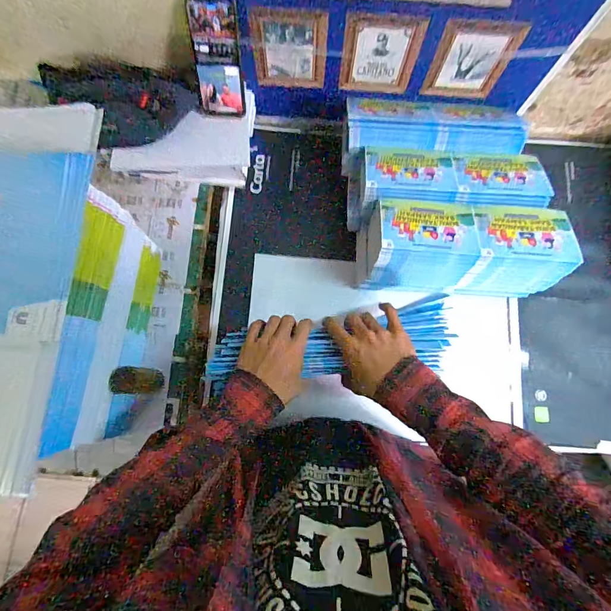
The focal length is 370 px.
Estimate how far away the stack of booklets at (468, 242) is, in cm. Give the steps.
Opposite edges: (355, 243), (583, 256)
Actual size ≈ 39.7 cm
Size in pixels = sqrt((583 - 355)^2 + (256 - 243)^2) = 228 px
Distance from the camera = focal length * actual size / size in pixels = 370 * 39.7 / 228 = 64.4 cm
